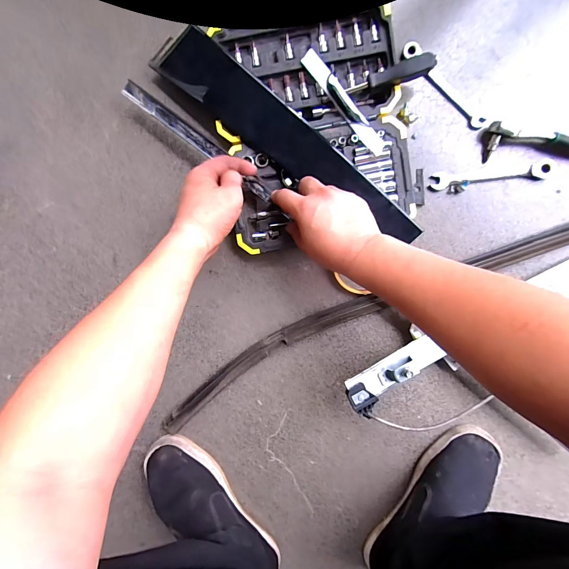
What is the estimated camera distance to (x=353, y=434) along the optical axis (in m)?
0.50

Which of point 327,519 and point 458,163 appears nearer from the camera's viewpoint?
point 458,163

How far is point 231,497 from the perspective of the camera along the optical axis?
1.637ft

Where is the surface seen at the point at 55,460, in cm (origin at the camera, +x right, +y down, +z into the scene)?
(-14.0, 10.8, 18.9)

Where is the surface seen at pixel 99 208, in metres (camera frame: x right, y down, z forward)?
(-0.287, -0.118, 0.476)

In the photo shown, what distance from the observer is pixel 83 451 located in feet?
0.66

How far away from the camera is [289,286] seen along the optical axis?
478mm

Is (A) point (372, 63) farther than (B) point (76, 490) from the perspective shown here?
Yes

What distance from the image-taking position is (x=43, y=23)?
443 millimetres

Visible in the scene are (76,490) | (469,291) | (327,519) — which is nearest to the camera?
(76,490)

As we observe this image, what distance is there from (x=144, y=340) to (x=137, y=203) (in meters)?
0.29

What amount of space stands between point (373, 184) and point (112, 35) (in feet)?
1.42

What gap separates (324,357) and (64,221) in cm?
45.8

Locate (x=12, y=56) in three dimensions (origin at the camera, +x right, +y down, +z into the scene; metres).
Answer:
(-0.400, -0.336, 0.453)

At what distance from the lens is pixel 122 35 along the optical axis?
0.45 meters

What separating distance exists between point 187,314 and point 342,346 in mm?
252

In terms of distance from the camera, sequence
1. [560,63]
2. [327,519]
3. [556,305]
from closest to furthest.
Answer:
1. [556,305]
2. [560,63]
3. [327,519]

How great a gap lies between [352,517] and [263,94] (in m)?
0.66

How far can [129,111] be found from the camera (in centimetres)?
45.8

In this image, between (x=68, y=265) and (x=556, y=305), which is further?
(x=68, y=265)

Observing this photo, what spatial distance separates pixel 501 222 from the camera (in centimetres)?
45.4

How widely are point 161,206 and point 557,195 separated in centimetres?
58.1

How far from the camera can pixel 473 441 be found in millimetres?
453
